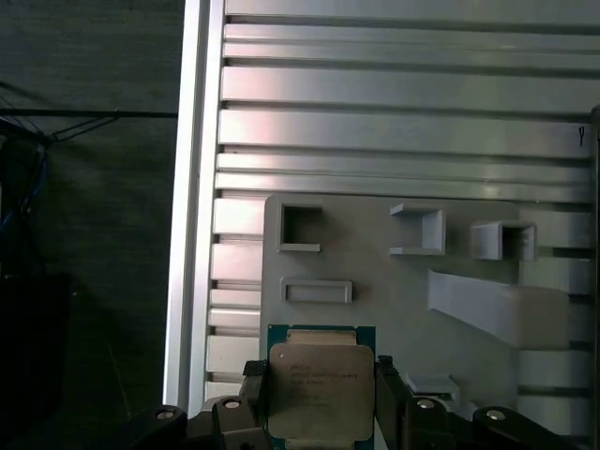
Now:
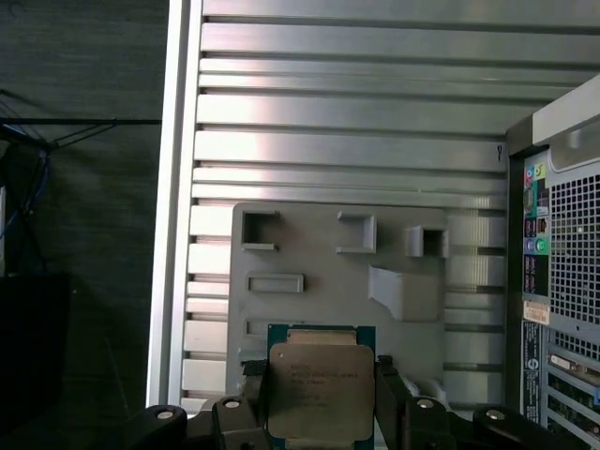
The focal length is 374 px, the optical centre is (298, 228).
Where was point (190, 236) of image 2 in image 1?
[213, 235]
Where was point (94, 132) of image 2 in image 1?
[95, 125]
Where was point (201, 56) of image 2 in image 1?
[225, 22]
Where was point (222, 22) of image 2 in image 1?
out of view
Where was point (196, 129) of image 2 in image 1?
[220, 109]
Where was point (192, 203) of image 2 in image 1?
[215, 196]
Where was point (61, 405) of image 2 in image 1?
[61, 413]
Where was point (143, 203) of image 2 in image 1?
[147, 201]
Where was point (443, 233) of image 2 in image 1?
[525, 232]
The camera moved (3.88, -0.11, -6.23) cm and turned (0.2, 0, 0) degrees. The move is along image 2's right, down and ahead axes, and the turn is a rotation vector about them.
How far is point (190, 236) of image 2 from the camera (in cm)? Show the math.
Match in image 1: (213, 235)
Lens distortion: small
Corrected for the turn = (213, 235) rotated by (-0.2, 0, 0) degrees = (213, 236)
Shift in x = 213 - 190 = 23 px
Pixels from centre = 213 - 298 = -85 px
Depth = (focal length × move right - pixels from centre × move ahead) / shift = (374 × 3.88 - (-85) × (-6.23)) / 23 = (1451.12 - 529.55) / 23 = 921.57 / 23 = 40.1 cm
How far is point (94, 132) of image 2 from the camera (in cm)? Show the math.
Match in image 1: (95, 125)
Lens distortion: small
Corrected for the turn = (95, 125) rotated by (-0.2, 0, 0) degrees = (95, 126)
Shift in y = 126 - 132 = -6 px, too small to triangulate
Depth ≈ 120.3 cm
